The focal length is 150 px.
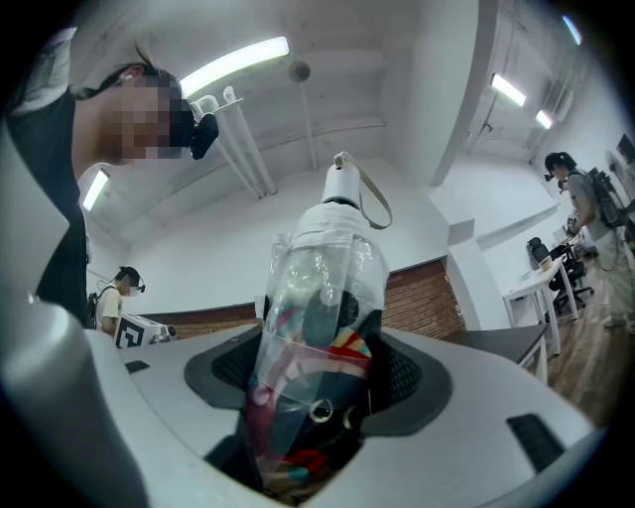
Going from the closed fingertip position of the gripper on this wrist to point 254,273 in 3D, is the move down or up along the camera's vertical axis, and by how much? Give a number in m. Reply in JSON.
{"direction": "down", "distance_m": 0.158}

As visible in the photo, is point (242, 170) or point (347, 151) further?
point (347, 151)

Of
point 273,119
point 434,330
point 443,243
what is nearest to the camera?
point 434,330

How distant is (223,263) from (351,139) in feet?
7.498

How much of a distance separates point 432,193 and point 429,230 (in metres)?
0.399

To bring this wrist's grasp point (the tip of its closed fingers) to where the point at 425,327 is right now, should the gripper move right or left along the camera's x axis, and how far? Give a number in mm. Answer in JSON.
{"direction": "right", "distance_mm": 983}

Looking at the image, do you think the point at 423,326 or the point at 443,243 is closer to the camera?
the point at 423,326

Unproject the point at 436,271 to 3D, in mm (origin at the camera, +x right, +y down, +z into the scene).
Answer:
(1224, 196, 1301)

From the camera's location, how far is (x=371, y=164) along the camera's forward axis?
1.938m

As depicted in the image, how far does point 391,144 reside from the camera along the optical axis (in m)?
1.691

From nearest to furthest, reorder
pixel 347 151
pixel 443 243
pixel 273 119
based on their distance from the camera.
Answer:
pixel 443 243 → pixel 273 119 → pixel 347 151

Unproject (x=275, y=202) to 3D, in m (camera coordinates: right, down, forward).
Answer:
(-0.539, -0.637, 1.834)

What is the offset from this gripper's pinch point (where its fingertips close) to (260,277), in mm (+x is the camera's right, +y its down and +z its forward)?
(-551, 192, 1302)

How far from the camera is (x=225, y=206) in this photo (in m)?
1.959

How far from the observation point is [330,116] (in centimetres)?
156.6

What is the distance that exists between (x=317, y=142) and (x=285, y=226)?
1.228 m

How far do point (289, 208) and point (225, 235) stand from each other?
2.875ft

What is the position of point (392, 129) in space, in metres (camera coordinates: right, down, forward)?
(0.995, -1.631, 1.530)

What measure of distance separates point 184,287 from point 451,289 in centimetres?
303.5

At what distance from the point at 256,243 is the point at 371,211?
4.321 feet

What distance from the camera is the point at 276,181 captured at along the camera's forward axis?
2.041 m

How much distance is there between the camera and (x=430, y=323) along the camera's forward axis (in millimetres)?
1104

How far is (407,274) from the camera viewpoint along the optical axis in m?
1.345

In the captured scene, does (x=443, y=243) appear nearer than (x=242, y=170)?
Yes

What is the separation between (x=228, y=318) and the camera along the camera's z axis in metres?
1.395

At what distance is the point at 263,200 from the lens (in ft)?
6.195

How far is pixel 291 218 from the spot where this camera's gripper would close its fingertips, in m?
1.656
